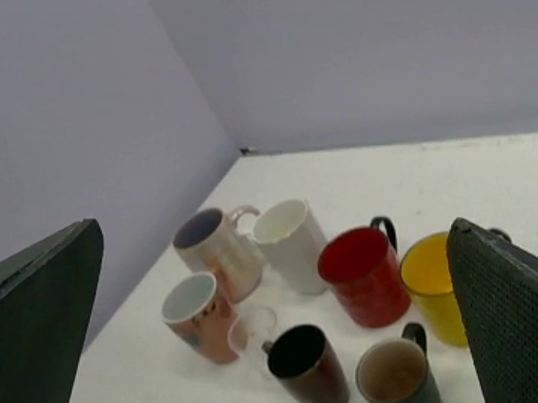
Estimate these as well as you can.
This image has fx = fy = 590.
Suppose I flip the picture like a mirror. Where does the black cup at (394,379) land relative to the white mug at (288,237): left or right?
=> left
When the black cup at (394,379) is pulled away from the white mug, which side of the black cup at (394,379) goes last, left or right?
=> left
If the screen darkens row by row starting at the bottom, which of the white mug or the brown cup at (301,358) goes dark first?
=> the brown cup
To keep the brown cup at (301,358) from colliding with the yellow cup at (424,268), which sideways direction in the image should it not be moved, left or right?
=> right
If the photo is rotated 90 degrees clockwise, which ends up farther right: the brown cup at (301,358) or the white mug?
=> the white mug
